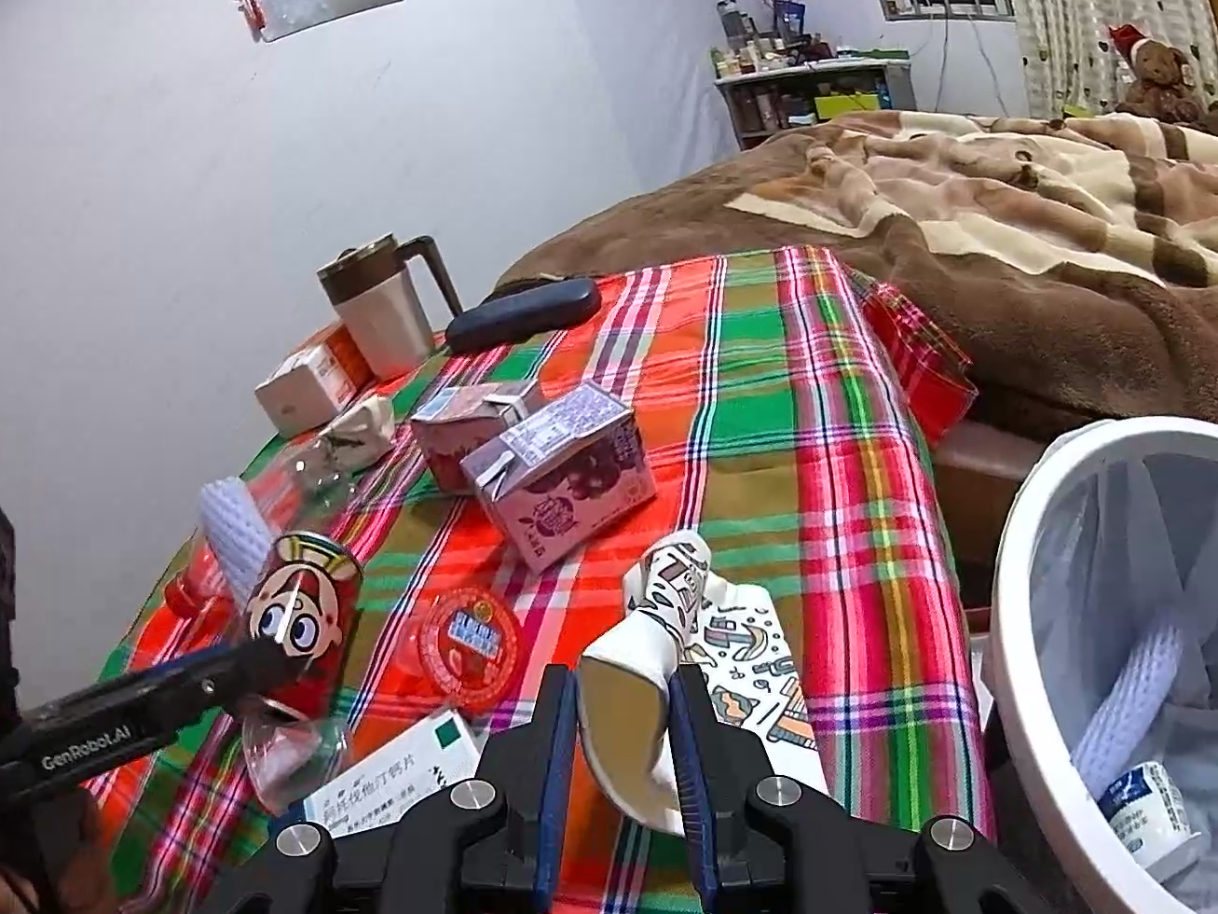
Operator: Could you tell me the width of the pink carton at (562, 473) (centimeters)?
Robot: approximately 7.0 cm
